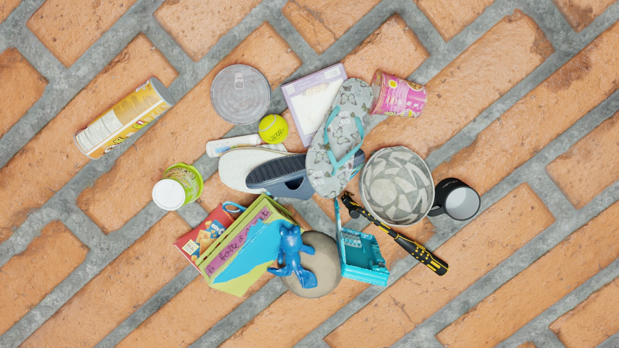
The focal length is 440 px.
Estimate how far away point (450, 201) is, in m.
0.957
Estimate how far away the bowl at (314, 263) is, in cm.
104.2
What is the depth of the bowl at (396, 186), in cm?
98.6
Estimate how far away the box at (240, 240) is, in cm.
98.9
